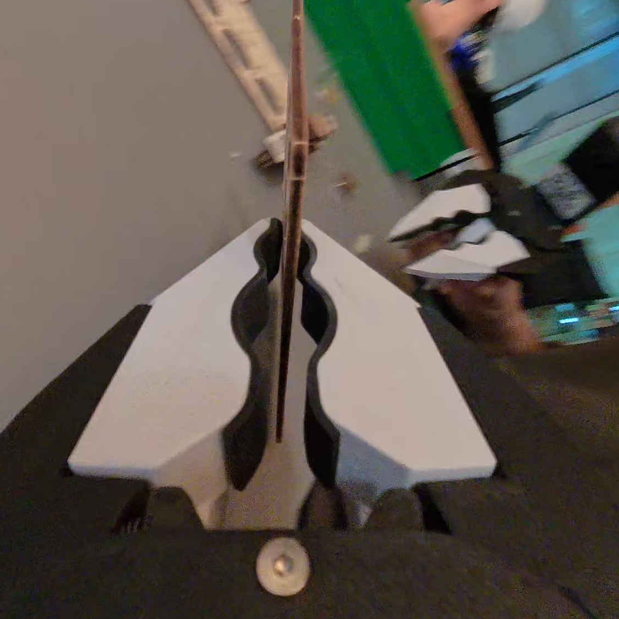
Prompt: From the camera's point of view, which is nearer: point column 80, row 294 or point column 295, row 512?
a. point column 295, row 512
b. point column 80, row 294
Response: b

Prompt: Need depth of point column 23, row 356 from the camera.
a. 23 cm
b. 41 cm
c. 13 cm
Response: c

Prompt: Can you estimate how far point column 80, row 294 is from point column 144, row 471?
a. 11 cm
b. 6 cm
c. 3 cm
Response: a

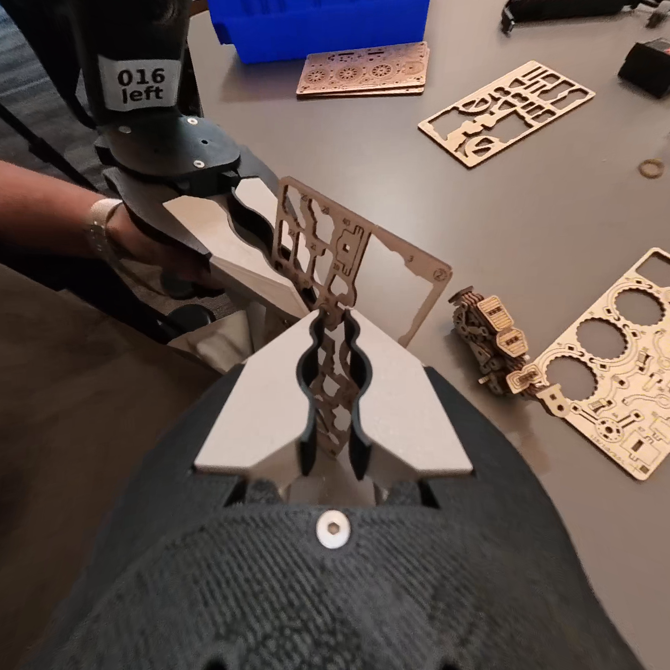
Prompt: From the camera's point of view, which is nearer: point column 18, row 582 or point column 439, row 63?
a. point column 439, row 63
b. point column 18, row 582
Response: b

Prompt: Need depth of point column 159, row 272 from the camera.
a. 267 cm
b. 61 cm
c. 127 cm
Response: c

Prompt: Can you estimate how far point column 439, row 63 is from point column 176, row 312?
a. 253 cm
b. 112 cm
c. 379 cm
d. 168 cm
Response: b

